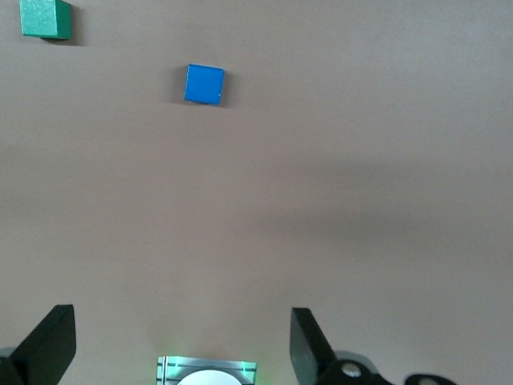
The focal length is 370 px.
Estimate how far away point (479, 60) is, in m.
0.548
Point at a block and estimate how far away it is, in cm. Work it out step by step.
Position in the image: (45, 14)
Edge pixels: (21, 16), (70, 19)
Size in pixels = √((70 - 21)² + (19 - 16)²) = 49 px
Physical size ≈ 6.2 cm
Distance = focal length × physical size / size in pixels = 370 × 6.2 / 49 = 46.8 cm
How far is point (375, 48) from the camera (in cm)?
54.3
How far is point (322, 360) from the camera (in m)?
0.114
